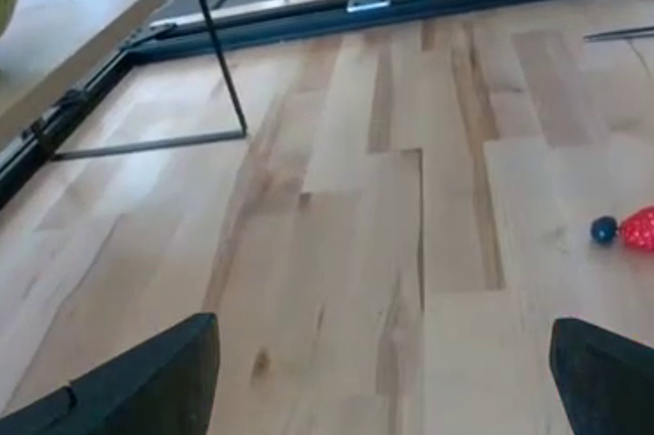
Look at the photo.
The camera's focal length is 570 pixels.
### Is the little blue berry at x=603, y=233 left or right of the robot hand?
Right

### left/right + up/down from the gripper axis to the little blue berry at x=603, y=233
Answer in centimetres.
Right 13 centimetres / down 4 centimetres

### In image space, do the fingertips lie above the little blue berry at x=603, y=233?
No

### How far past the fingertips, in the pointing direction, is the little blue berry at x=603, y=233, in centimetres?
19 centimetres

